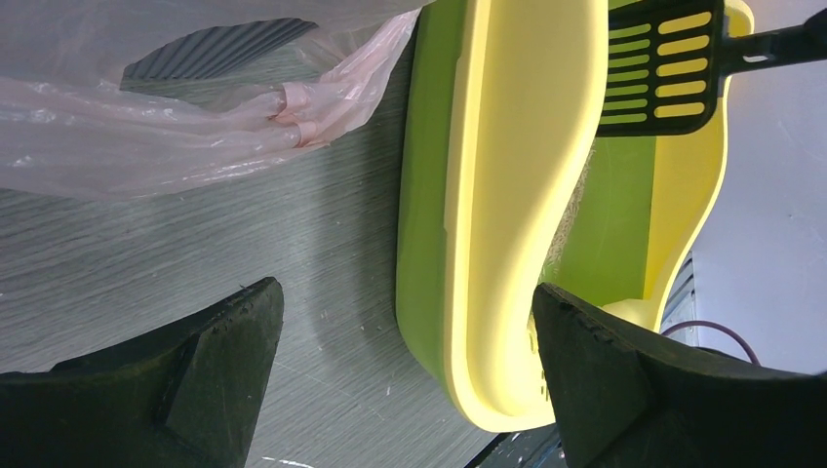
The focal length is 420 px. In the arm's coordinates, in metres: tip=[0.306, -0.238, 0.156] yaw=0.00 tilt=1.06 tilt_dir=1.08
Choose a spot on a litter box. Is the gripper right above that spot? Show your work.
Litter box: at (512, 56)
Spot straight below the gripper: (262, 266)
Offset right in the picture ≈ 0.095 m
Offset up in the picture ≈ 0.118 m
Picture right, in the arm's axes = (cos(yaw), sin(yaw)) = (cos(0.00), sin(0.00)) = (1.000, 0.000)
Picture up, in the arm's axes = (-sin(yaw), cos(yaw)) = (0.000, 1.000)
Move = offset right × picture right + offset up × picture up = 0.095 × (1.000, 0.000) + 0.118 × (0.000, 1.000) = (0.095, 0.118) m
Target = tip + move = (0.306, -0.238) + (0.095, 0.118) = (0.401, -0.120) m
Length of the move = √(0.095² + 0.118²) = 0.151 m
Lined up (within 0.02 m)? 0.151 ≥ 0.02, so no
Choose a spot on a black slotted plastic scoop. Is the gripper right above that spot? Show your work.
Black slotted plastic scoop: at (676, 54)
Spot straight below the gripper: (262, 266)
Offset right in the picture ≈ 0.242 m
Offset up in the picture ≈ 0.149 m
Picture right, in the arm's axes = (cos(yaw), sin(yaw)) = (cos(0.00), sin(0.00)) = (1.000, 0.000)
Picture up, in the arm's axes = (-sin(yaw), cos(yaw)) = (0.000, 1.000)
Move = offset right × picture right + offset up × picture up = 0.242 × (1.000, 0.000) + 0.149 × (0.000, 1.000) = (0.242, 0.149) m
Target = tip + move = (0.306, -0.238) + (0.242, 0.149) = (0.548, -0.089) m
Length of the move = √(0.242² + 0.149²) = 0.284 m
Lined up (within 0.02 m)? 0.284 ≥ 0.02, so no
